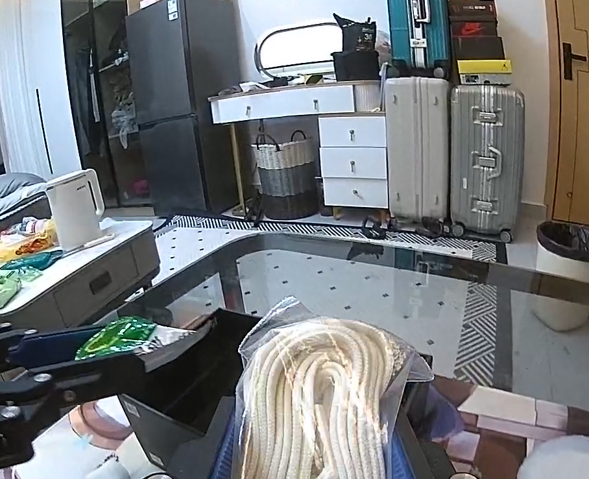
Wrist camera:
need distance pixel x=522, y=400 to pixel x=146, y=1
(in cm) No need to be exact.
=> 271 cm
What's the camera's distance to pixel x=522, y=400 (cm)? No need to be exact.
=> 27 cm
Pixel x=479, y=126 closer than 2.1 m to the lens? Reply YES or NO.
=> YES
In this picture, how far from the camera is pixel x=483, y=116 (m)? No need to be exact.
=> 1.58 m
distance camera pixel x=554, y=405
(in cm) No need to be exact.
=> 26 cm
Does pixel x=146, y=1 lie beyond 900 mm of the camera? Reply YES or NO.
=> YES
